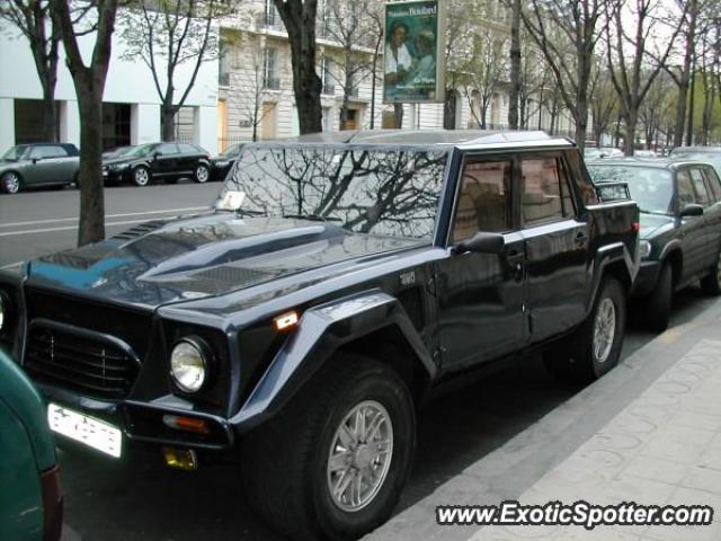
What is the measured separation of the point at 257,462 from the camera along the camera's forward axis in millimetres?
3174

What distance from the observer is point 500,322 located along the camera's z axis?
14.8 ft

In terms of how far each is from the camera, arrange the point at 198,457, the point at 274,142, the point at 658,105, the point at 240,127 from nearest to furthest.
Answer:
the point at 198,457 → the point at 274,142 → the point at 240,127 → the point at 658,105

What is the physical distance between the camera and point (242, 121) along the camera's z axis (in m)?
45.8

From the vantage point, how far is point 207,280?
346 centimetres

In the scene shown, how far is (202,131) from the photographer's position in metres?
40.5

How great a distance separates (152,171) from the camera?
2598cm

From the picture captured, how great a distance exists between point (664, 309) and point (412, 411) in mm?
4652

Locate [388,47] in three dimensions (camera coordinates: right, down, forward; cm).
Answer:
(44, -355, 1312)

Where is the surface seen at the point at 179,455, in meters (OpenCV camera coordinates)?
(-0.68, 0.70, 3.11)

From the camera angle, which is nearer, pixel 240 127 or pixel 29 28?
pixel 29 28

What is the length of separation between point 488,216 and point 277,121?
148 ft

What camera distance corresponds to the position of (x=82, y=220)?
356 inches

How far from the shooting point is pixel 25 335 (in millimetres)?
3621

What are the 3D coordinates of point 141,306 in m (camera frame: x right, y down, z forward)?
(-0.85, 0.14, 3.21)

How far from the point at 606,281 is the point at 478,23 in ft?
113

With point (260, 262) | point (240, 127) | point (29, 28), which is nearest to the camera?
point (260, 262)

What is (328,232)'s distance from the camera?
13.9ft

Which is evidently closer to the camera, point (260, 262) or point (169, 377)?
point (169, 377)

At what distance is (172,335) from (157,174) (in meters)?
24.0

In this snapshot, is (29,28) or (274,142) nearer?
(274,142)

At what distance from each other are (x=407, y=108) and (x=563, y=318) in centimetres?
5510

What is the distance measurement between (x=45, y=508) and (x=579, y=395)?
376cm
